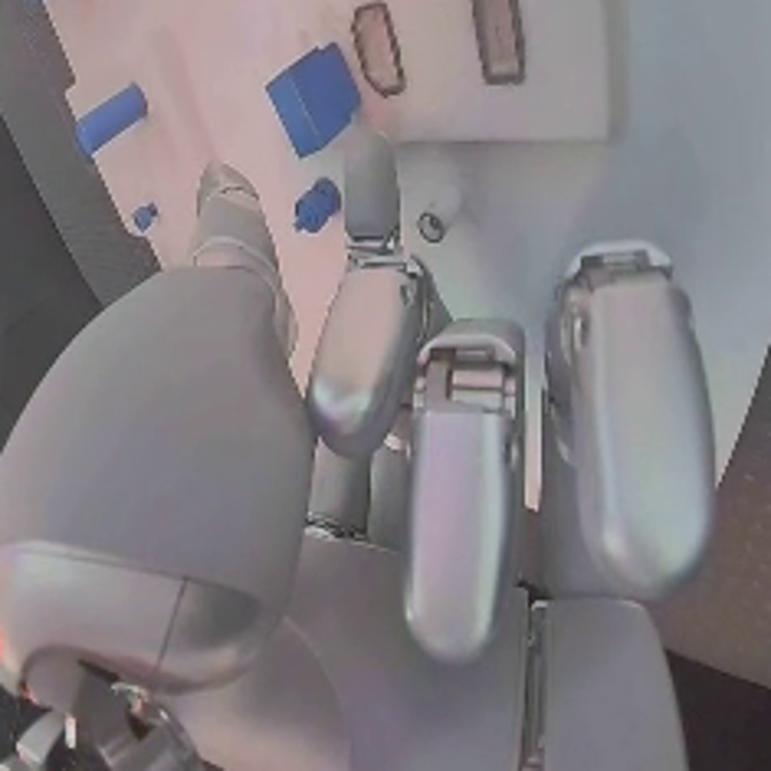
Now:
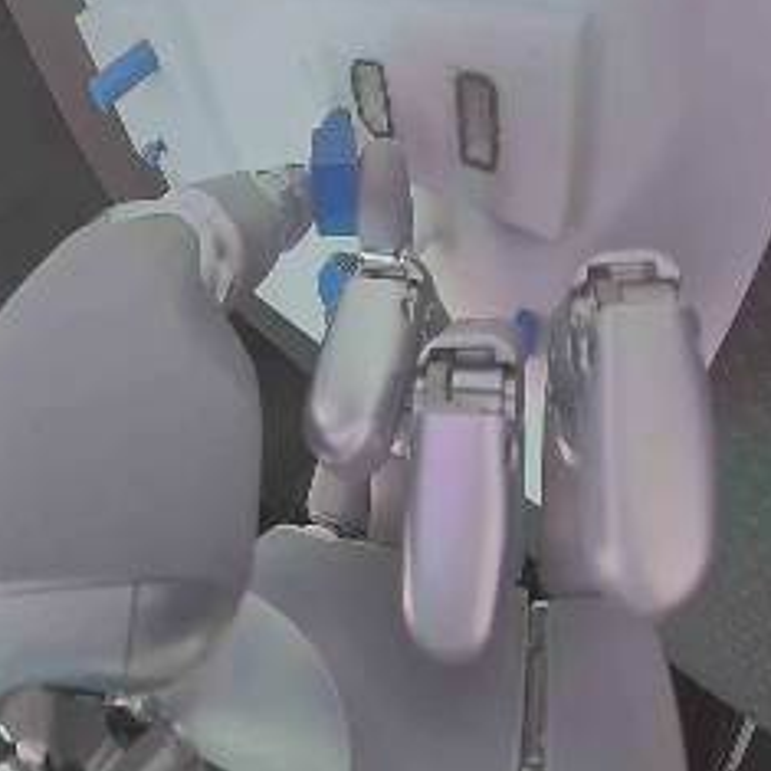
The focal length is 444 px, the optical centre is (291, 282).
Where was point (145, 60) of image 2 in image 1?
[134, 105]
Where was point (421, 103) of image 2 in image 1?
[433, 30]
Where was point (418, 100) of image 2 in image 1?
[429, 28]
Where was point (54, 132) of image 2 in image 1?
[48, 256]
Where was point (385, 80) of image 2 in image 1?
[391, 20]
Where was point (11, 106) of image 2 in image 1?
[5, 228]
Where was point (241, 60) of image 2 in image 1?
[233, 76]
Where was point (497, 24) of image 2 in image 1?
out of view
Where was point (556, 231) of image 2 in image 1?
[602, 127]
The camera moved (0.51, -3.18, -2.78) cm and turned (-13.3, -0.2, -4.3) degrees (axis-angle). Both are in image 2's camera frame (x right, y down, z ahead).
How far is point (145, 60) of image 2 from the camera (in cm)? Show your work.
Same point in image 1: (134, 105)
Lens distortion: too large to triangulate
Depth by eye ≈ 21.6 cm
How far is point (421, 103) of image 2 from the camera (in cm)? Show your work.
Same point in image 1: (433, 30)
Lens distortion: too large to triangulate
Depth by eye ≈ 11.8 cm
